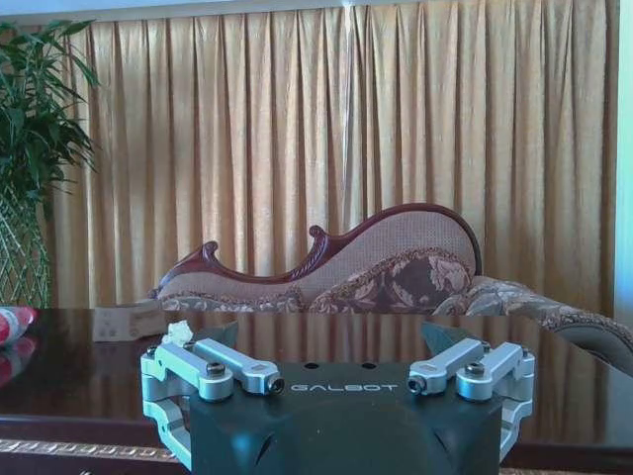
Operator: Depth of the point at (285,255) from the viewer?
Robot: roughly 2.53m
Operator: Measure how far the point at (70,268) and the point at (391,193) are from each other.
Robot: roughly 2.23m
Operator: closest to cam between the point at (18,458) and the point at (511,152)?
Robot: the point at (18,458)
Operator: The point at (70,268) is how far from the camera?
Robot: roughly 2.64m
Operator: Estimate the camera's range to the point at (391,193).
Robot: roughly 2.47m
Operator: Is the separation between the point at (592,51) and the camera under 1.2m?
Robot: no
